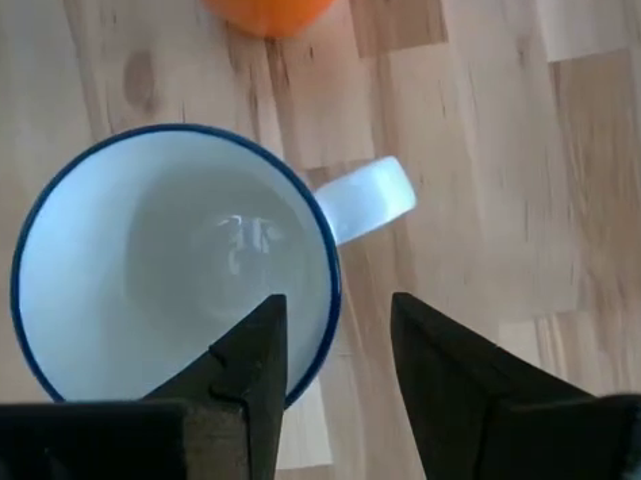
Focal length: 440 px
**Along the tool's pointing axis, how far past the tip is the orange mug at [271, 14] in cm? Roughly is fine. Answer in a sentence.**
Looking down the gripper's axis, the fingertips are behind the orange mug at [271, 14] by 10 cm.

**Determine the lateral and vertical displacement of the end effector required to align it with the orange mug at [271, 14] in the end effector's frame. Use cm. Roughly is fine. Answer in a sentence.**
For a straight-on approach to the orange mug at [271, 14], shift the end effector 2 cm left and 8 cm up.

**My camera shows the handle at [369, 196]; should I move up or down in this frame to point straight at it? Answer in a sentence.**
To aim directly at the handle at [369, 196], the end effector must shift, in its own camera frame, up.

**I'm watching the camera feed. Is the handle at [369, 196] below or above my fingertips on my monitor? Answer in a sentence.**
In the photo, the handle at [369, 196] is above the fingertips.

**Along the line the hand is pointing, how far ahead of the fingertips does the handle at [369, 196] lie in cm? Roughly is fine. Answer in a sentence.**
The remaining forward travel before the fingers are even with the handle at [369, 196] is 2 cm.

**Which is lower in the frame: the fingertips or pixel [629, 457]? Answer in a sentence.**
Pixel [629, 457] is lower in the frame.

